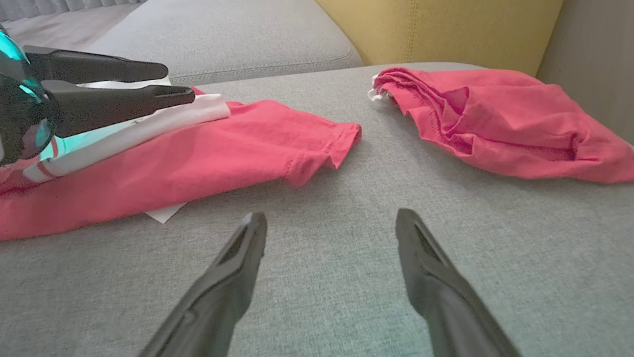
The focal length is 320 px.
the spot at x=450, y=131 distance to camera: 21 cm
nearer of the spot at x=193, y=266 and the spot at x=354, y=327: the spot at x=354, y=327
nearer the camera, the spot at x=438, y=214 or the spot at x=151, y=293: the spot at x=151, y=293
sensor-to-spot at x=18, y=297 distance: 16 cm
the spot at x=301, y=334 z-depth: 14 cm
the spot at x=450, y=131 ↔ the spot at x=354, y=327 distance: 14 cm
